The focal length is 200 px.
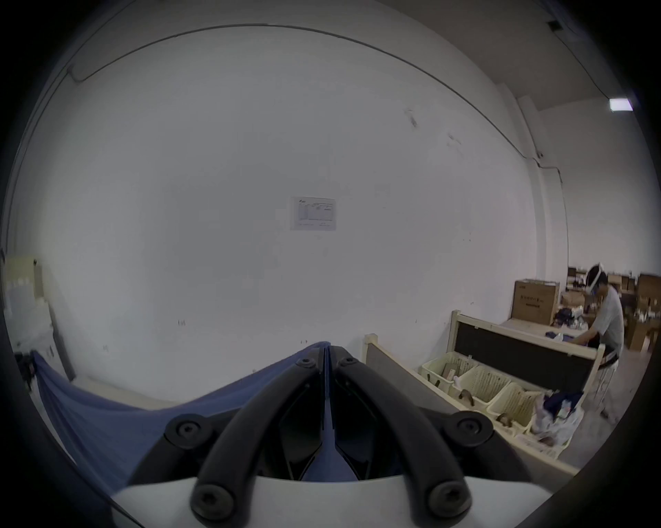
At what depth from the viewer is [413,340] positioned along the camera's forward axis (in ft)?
3.874

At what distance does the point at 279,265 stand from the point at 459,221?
1341 millimetres

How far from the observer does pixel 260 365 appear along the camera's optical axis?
2.836ft

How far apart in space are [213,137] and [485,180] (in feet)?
7.416

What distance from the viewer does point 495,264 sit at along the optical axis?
5.036 feet

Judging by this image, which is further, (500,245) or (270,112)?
(500,245)

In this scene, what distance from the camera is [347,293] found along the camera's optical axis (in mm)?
1002

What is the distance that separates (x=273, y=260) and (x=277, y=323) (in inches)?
12.13

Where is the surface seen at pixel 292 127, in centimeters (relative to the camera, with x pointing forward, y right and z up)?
(85.7, -20.3, 72.6)

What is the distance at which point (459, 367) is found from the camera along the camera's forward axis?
1.185 meters

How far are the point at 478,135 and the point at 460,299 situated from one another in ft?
5.895

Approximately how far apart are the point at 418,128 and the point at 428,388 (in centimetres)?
159.2

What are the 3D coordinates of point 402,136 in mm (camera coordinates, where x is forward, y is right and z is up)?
(1081, 487, 863)

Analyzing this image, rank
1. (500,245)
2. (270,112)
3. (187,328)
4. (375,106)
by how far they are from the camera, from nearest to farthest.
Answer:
(187,328) → (270,112) → (375,106) → (500,245)

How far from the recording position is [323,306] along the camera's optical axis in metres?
0.966

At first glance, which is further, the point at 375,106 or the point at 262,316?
the point at 375,106

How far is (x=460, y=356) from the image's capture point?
121.1 cm

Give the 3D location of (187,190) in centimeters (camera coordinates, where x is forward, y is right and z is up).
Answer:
(71.5, -67.4, 35.0)

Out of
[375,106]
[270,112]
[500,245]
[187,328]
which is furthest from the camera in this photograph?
[500,245]

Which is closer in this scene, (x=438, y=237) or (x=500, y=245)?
(x=438, y=237)

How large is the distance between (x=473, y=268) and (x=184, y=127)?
2.230 metres

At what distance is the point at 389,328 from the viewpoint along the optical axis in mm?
1105

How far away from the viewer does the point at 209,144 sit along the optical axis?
0.726 meters
